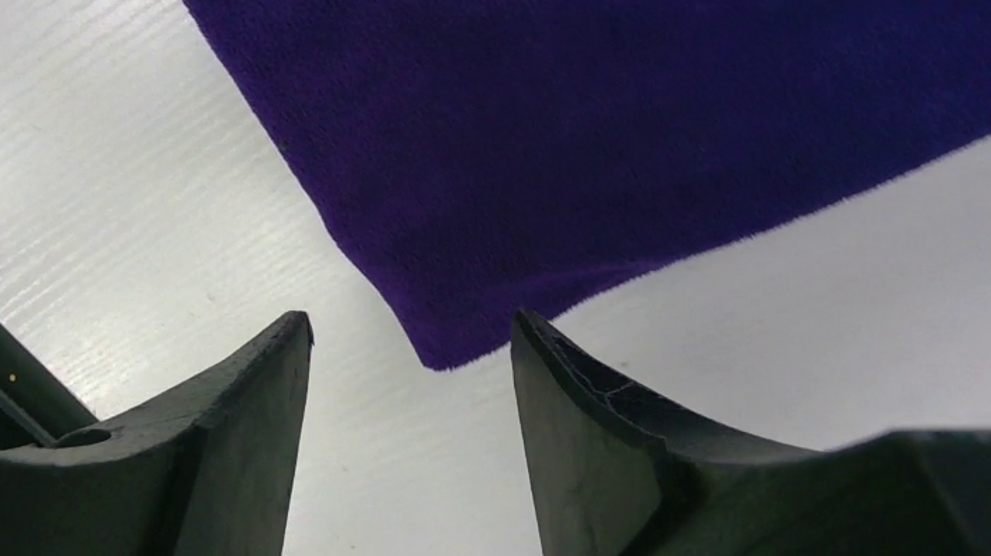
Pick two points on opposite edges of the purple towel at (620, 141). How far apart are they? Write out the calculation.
Real size ≈ 18.6 cm
Edge pixels: (274, 141), (970, 141)
Apparent size = 970 − 274 = 696 px
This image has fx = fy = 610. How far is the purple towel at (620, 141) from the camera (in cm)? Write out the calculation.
Depth = focal length × real size / apparent size = 610 × 18.6 / 696 = 16.3 cm
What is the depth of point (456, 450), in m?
0.221
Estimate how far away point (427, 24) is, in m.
0.155
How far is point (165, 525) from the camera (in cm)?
6.5
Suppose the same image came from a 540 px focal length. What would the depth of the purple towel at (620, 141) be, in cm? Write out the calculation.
Depth = focal length × real size / apparent size = 540 × 18.6 / 696 = 14.4 cm
